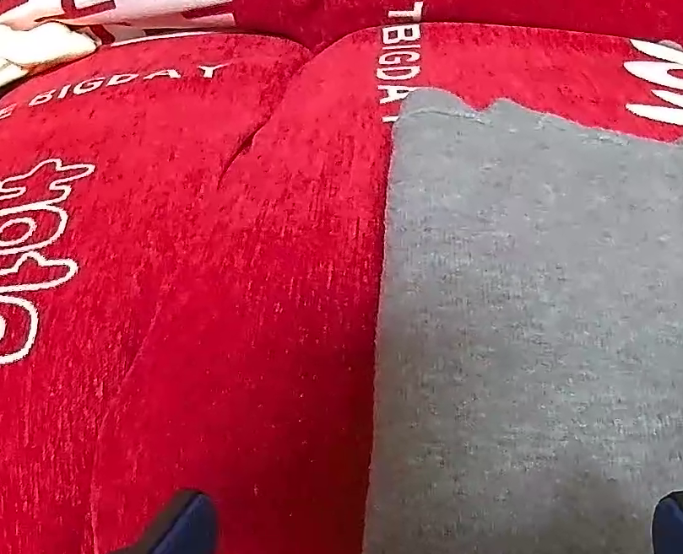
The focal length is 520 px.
In terms of distance to the camera, between the point at x=558, y=233 and the point at x=428, y=512 the larger belongs to the point at x=558, y=233.
Of the point at x=222, y=243 and the point at x=9, y=152, the one nearer the lens is the point at x=222, y=243.
Measured from the camera, the point at x=492, y=143 is 23 cm away.
